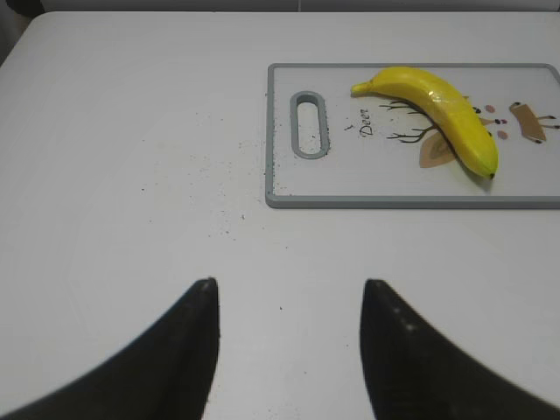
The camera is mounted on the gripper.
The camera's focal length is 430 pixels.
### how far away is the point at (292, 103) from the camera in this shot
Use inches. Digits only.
19.8

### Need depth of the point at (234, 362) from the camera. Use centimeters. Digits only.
32.3

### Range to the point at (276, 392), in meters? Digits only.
0.310

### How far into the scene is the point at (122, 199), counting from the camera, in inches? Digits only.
16.6

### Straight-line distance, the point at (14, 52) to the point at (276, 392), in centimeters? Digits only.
56.7

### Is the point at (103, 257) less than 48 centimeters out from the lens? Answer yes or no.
yes

